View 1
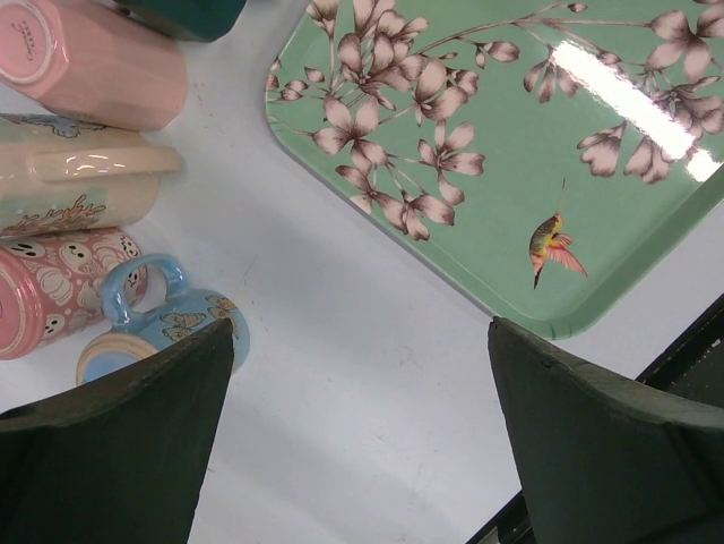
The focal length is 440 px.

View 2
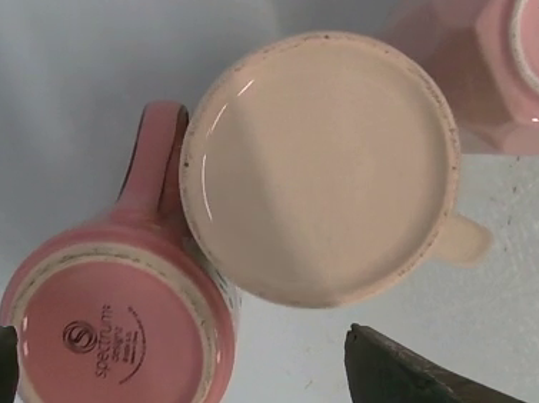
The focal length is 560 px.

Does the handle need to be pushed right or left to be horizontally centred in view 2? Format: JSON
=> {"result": "right"}
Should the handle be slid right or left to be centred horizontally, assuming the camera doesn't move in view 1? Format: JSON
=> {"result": "right"}
